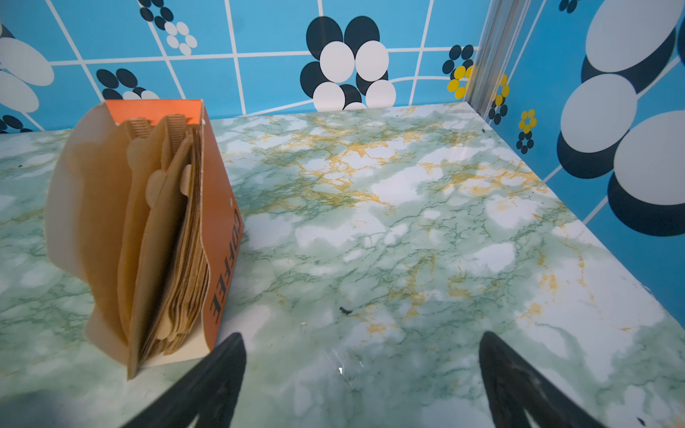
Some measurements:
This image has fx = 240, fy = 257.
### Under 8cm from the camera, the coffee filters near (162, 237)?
no

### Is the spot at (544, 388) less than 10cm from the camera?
yes

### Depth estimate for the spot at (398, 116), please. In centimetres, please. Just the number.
36.5

